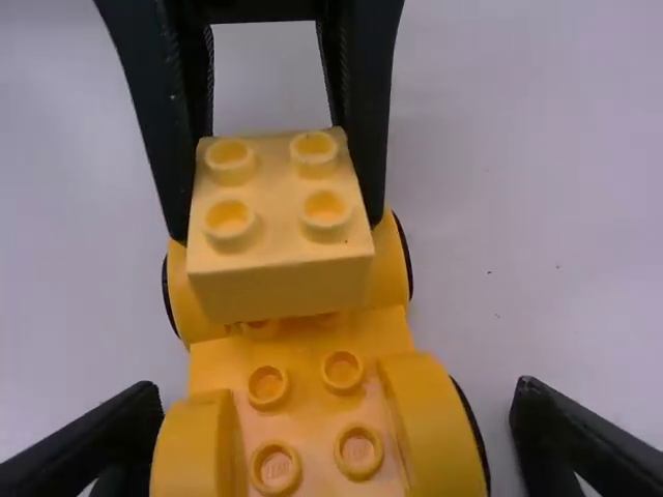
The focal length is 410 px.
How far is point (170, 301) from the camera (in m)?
0.091
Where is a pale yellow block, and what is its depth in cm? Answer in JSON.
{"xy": [281, 212], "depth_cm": 7.6}
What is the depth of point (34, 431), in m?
0.106
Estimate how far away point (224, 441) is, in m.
0.074
